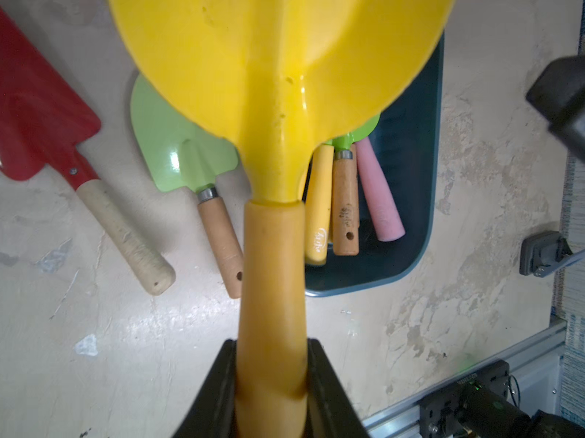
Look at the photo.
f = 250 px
(1) Could you check if the surface at (440, 409) is closer to the camera than 20 cm? Return a boolean.
Solution: False
(2) Could you check if the surface at (207, 225) is closer to the camera than 29 cm? Return a boolean.
Solution: True
(3) Could you check if the surface at (519, 60) is closer to the camera than 60 cm? Return a boolean.
Solution: True
(4) Could you check if the surface at (206, 206) is closer to the camera than 10 cm? Return a boolean.
Solution: False
